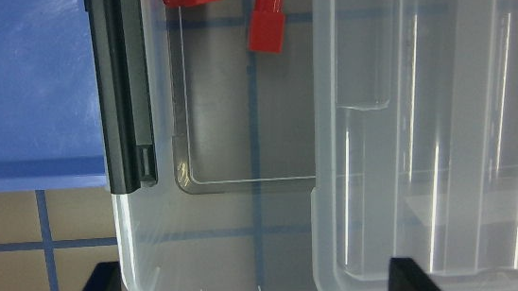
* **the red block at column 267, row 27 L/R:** Right.
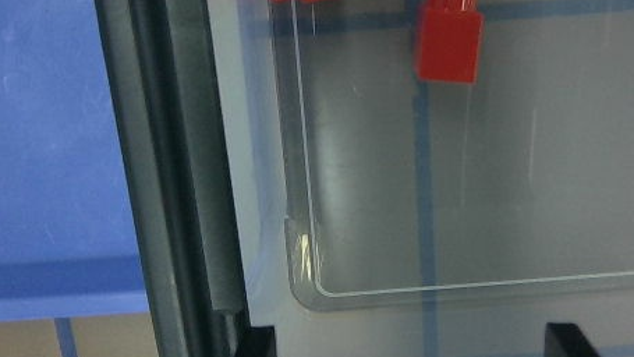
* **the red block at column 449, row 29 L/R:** Right.
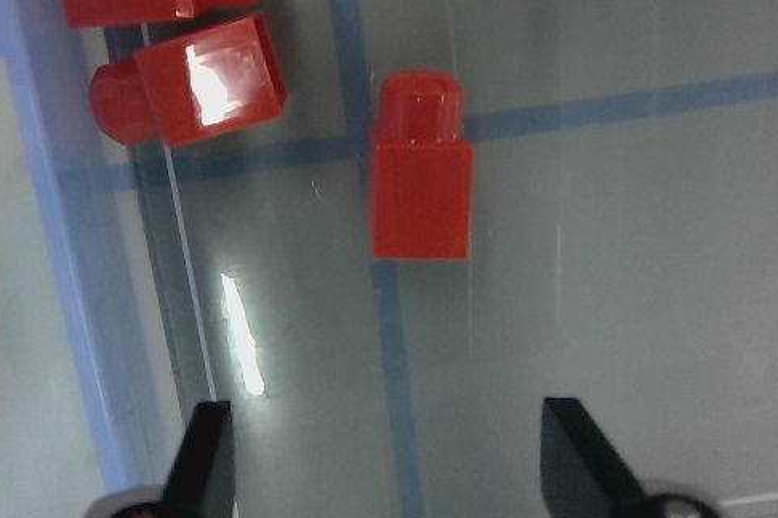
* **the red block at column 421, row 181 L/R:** Right.
